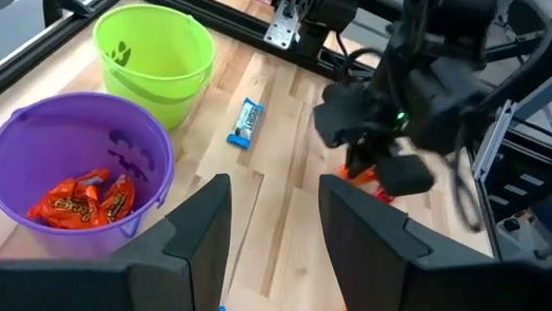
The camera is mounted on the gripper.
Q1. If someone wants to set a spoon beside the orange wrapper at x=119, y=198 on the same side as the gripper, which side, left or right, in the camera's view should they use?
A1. right

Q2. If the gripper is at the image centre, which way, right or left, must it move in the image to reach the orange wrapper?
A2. left

